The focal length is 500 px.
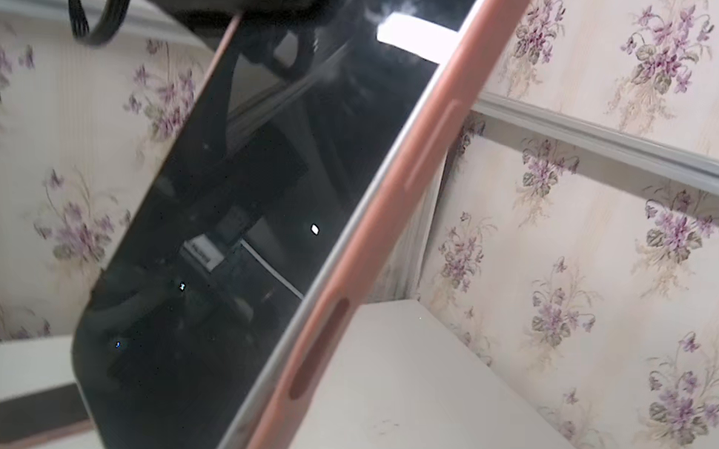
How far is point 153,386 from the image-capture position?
0.367ft

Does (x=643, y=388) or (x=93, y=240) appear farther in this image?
(x=93, y=240)

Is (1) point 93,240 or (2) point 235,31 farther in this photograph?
(1) point 93,240

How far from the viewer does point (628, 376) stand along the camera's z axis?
0.638m

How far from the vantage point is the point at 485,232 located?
2.926ft

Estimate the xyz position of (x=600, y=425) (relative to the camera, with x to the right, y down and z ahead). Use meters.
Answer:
(0.343, 0.266, 0.657)

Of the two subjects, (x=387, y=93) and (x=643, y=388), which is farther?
(x=643, y=388)

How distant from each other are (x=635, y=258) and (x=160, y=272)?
68.4cm

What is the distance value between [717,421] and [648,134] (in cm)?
35.2

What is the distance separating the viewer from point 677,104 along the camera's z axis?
0.626 m

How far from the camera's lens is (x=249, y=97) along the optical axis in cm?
12.6

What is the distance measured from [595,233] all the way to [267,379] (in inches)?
28.32

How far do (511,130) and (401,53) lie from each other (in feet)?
2.714

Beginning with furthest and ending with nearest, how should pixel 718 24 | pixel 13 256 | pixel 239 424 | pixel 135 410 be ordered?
pixel 13 256, pixel 718 24, pixel 135 410, pixel 239 424

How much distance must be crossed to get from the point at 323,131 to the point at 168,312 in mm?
54

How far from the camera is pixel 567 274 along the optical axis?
741 mm

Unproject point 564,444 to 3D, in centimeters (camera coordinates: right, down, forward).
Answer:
(28.9, 28.8, 65.4)

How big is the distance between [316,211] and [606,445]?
0.714 metres

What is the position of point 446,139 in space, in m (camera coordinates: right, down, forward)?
(0.016, -0.014, 0.090)

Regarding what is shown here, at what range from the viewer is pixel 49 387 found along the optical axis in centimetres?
60.0

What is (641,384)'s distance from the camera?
62.2cm

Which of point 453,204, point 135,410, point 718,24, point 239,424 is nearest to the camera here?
point 239,424

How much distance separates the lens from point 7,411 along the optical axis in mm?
544
